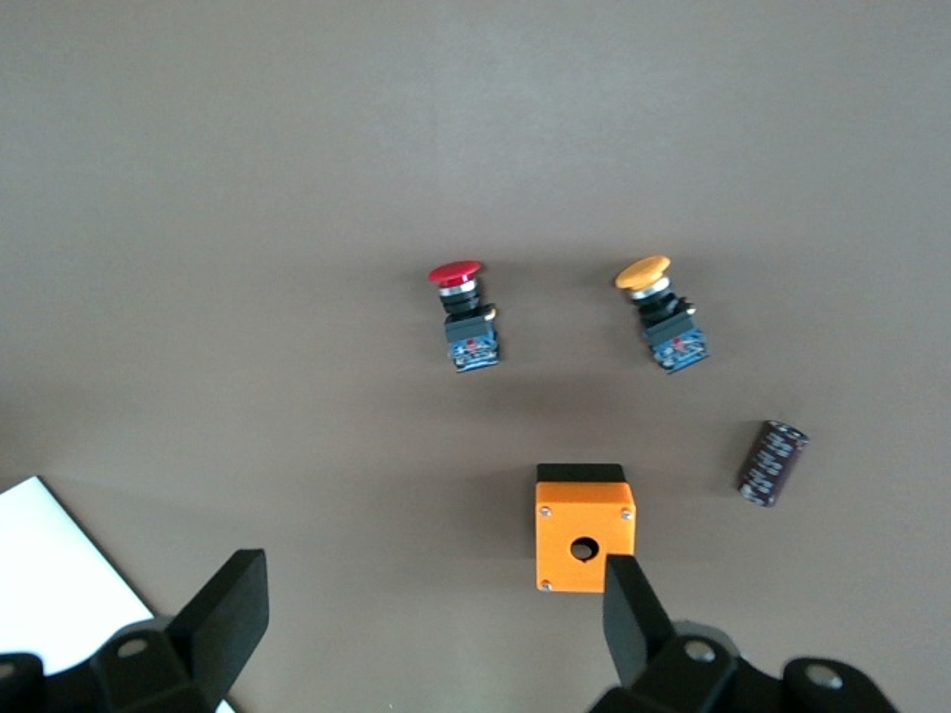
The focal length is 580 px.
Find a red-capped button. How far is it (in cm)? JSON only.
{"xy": [453, 274], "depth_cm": 41.1}
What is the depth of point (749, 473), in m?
0.451
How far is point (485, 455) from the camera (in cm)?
48.3
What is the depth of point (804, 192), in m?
0.399
